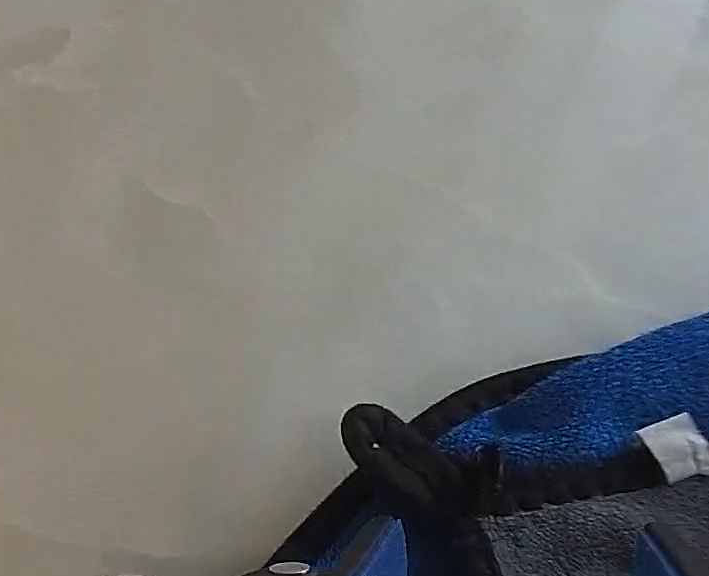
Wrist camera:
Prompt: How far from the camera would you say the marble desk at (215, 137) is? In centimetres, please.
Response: ~27cm

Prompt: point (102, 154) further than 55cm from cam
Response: no

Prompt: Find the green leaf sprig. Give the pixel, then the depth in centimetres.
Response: I can't answer that: there isn't a green leaf sprig in the photo.

